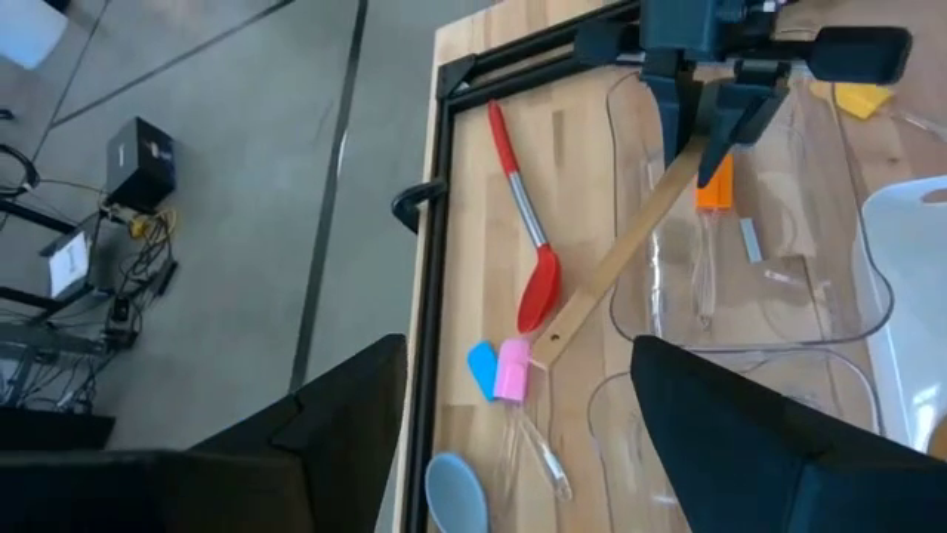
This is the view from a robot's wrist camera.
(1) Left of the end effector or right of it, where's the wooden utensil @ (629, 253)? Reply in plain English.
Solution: The wooden utensil @ (629, 253)? right.
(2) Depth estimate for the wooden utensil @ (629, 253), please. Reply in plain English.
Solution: Depth: 305 millimetres.
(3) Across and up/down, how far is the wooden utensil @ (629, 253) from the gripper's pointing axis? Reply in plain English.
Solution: It's 86 millimetres right and 38 millimetres down in the gripper's frame.
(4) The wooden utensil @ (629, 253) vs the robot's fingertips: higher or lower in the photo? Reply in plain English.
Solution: In the photo, the wooden utensil @ (629, 253) appears higher than the robot's fingertips.
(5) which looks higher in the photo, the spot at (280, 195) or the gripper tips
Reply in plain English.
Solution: The spot at (280, 195) is higher in the photo.
